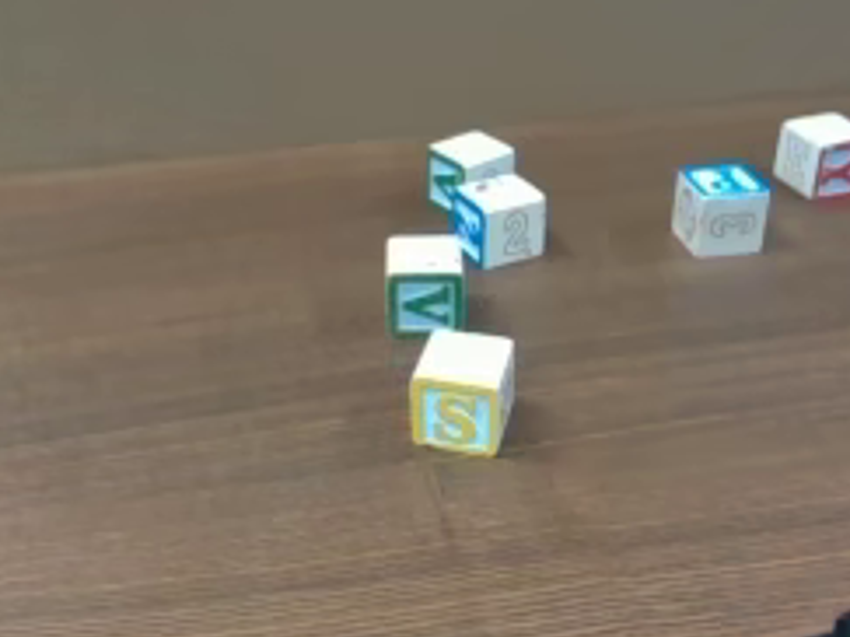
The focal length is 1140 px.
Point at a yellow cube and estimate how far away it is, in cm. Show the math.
Pixel: (459, 383)
Edge pixels: (454, 453), (467, 335)
Size in pixels = √((467 − 454)² + (453 − 335)²) = 119 px
Real size ≈ 4.0 cm
Depth = focal length × real size ÷ size in pixels = 1140 × 4.0 ÷ 119 = 38.3 cm
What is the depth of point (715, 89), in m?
0.640
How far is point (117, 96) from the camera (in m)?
0.605
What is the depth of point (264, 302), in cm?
48.2
